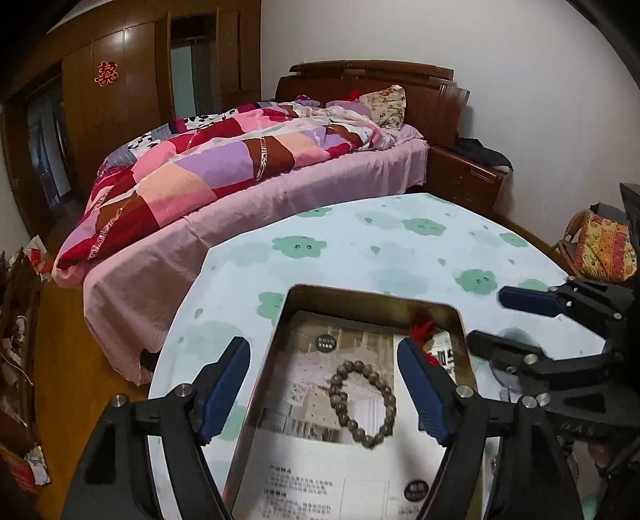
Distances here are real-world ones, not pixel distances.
Work out how far the spot at pixel column 518, row 335 is from the spot at pixel column 368, row 336. ~6.8 inches.
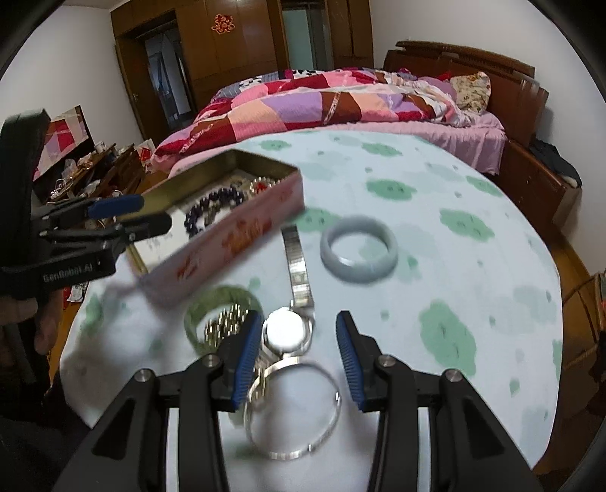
Work out how far the spot at pixel column 424, row 393 is from the spot at pixel column 155, row 187. ~12.9 inches.
